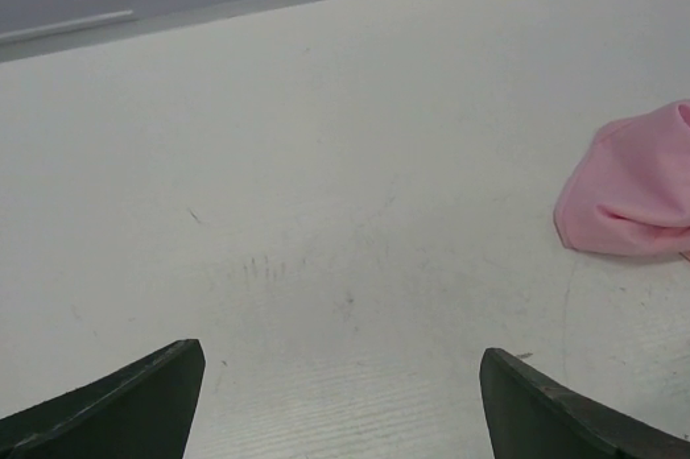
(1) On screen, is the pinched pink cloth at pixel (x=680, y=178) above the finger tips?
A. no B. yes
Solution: B
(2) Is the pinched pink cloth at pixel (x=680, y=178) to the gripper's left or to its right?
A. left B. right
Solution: B
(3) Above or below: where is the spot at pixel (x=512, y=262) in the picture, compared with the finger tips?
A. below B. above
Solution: B
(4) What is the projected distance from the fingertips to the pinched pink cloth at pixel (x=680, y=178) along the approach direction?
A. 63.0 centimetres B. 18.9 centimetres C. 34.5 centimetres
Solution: B
